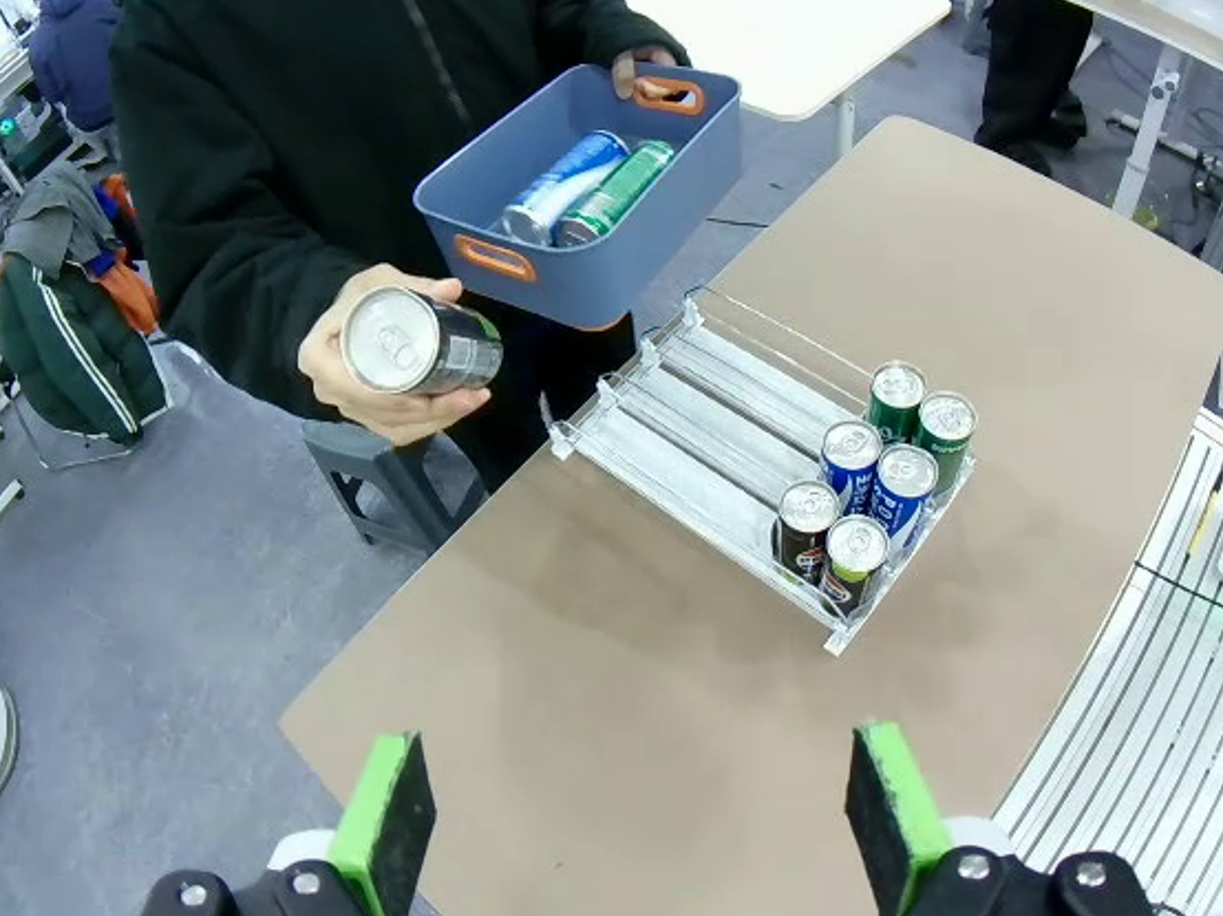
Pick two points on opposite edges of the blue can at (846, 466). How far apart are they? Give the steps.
Actual span ~ 4.5 cm
Endpoints: (821, 462), (873, 472)
Apparent span = sqrt((873 - 821)**2 + (472 - 462)**2) = 53 px
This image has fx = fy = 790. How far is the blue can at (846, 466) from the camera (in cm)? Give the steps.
Depth = focal length * actual span / apparent span = 790 * 4.5 / 53 = 67.1 cm
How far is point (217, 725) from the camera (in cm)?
168.8
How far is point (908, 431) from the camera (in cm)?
70.2
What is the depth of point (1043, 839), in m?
0.710
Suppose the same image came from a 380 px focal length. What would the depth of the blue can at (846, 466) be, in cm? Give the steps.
Depth = focal length * actual span / apparent span = 380 * 4.5 / 53 = 32.3 cm
